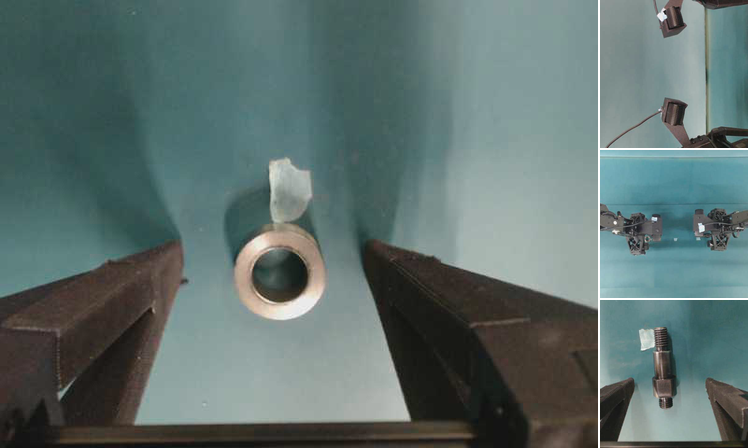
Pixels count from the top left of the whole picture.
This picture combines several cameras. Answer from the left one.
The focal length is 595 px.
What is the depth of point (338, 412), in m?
0.162
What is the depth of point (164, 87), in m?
0.141
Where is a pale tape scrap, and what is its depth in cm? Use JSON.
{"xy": [289, 190], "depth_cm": 14.7}
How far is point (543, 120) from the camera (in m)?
0.144
